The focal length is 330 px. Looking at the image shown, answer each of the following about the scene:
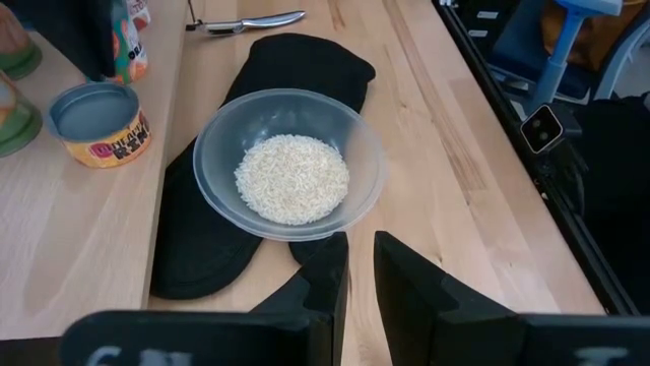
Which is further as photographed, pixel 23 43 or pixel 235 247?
pixel 23 43

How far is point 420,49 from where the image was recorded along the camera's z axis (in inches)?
19.33

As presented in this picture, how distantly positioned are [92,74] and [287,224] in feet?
0.601

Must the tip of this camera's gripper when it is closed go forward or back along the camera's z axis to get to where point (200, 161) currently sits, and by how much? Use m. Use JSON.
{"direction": "forward", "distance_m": 0.147}

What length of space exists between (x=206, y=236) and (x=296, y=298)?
0.761 ft

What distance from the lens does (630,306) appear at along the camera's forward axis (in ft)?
0.988

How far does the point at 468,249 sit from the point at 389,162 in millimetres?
120

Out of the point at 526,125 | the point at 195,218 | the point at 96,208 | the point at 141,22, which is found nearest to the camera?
the point at 96,208

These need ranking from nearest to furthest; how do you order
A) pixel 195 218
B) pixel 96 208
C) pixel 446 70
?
pixel 96 208
pixel 195 218
pixel 446 70

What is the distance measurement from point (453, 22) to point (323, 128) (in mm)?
372

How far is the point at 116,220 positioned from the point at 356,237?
19.6cm

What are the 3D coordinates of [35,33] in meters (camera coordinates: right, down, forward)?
(-0.302, -0.158, 0.336)

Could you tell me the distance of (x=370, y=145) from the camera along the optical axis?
297 mm

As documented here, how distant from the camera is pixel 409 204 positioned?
335mm

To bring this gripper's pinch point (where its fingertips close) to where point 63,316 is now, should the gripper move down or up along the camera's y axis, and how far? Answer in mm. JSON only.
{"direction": "down", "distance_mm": 62}

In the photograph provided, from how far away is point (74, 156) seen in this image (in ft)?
0.818

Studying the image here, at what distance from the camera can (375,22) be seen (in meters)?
0.515

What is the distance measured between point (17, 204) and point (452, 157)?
39.9cm

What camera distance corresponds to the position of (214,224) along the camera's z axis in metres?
0.281

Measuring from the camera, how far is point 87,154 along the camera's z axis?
245 millimetres

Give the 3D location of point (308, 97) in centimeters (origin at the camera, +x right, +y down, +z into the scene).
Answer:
(-1.9, -8.6, 31.8)

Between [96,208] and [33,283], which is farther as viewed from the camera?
[96,208]

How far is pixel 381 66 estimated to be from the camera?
1.488 ft

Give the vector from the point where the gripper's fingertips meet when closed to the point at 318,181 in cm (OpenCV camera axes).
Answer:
(-1.9, -2.4, 19.4)

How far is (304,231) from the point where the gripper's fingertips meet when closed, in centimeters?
13.3

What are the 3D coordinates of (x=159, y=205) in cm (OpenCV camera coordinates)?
(-13.3, 1.5, 25.8)

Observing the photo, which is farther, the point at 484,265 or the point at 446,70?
the point at 446,70
